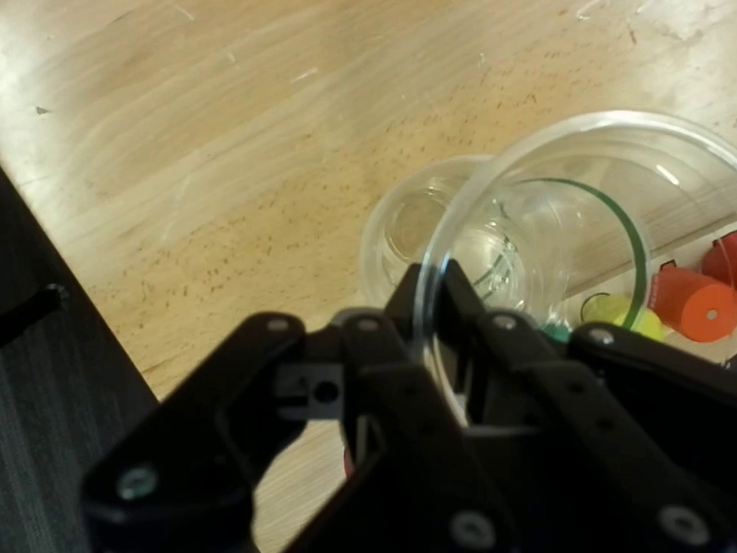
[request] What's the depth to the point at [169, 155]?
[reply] Around 13.9in.
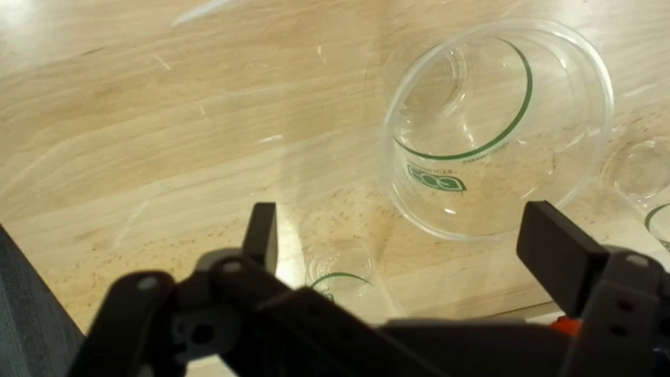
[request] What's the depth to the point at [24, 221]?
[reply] Around 11.9in.
